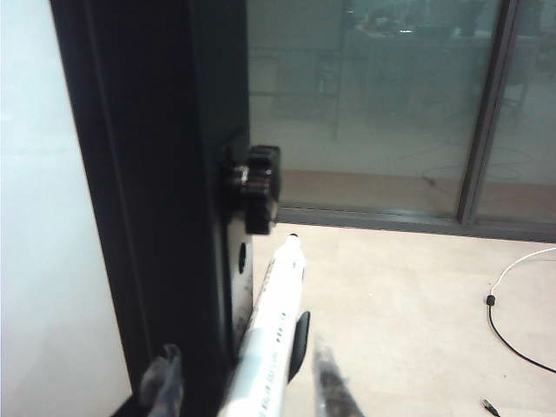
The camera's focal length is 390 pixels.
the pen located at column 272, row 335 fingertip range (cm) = 1.8
